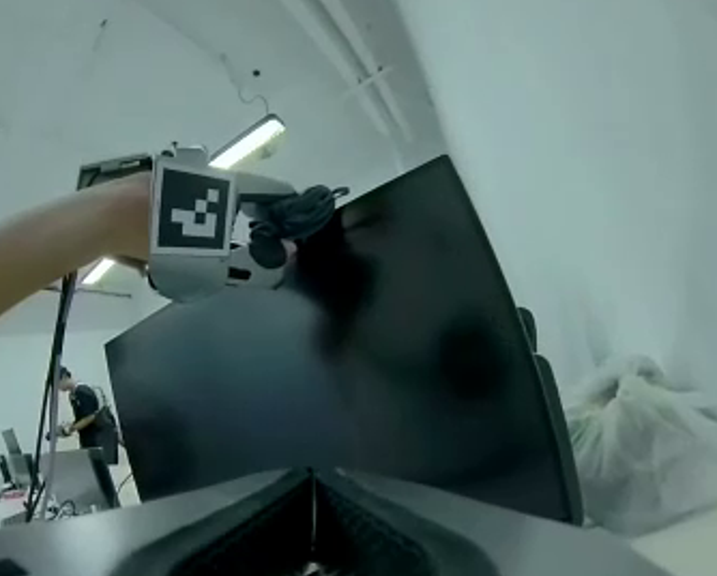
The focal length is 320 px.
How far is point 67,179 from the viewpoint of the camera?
2409 mm

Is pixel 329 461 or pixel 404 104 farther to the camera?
pixel 404 104

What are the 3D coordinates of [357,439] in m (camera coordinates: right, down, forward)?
(0.001, 0.148, 0.299)

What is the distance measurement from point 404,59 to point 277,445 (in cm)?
287.7

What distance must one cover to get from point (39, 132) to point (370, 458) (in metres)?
3.323

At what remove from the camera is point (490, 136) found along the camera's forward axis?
1358 mm

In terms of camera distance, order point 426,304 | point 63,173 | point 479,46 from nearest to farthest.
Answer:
point 426,304
point 479,46
point 63,173

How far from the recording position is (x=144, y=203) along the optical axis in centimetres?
16.5

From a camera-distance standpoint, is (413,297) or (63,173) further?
(63,173)

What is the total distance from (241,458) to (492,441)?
280mm

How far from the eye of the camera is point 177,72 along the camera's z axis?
2039 mm

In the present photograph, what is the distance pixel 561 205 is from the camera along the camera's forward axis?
34.24 inches

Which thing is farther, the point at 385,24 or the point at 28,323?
the point at 28,323

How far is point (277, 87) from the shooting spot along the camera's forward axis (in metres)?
2.603

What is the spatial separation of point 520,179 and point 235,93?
2499 millimetres

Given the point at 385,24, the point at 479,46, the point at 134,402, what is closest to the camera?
the point at 134,402

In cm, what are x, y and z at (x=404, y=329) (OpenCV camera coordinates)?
(4.2, 3.8, 29.5)

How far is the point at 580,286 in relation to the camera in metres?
0.930

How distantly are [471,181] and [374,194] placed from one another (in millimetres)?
2645

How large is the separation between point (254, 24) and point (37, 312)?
4.640m

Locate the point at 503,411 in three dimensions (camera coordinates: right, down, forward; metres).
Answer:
(0.126, 0.104, 0.259)

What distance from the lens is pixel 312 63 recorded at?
2.465m

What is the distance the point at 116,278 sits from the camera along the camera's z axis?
437.3 centimetres
